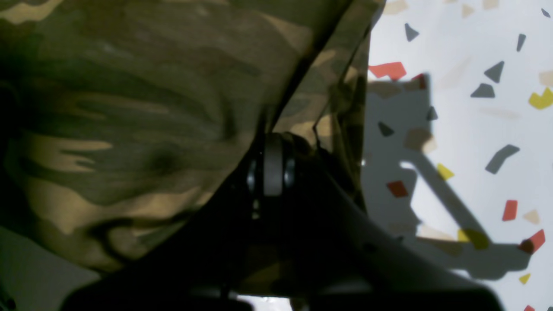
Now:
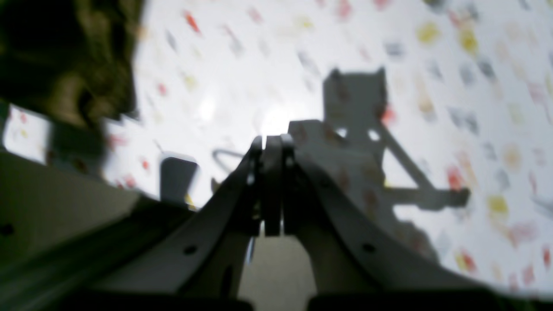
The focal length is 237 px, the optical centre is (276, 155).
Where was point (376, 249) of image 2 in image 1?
on the gripper
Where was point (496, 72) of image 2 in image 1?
out of view
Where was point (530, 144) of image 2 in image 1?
out of view
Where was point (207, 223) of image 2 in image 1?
on the gripper
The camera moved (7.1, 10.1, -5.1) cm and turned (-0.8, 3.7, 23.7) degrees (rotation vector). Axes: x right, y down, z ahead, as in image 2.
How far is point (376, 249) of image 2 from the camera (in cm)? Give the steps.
Match in image 1: it moves with the camera, so can't triangulate
Estimated depth ≈ 5.5 cm
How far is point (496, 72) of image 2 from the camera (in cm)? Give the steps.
Match in image 1: out of view, so can't triangulate
Estimated depth ≈ 16.1 cm
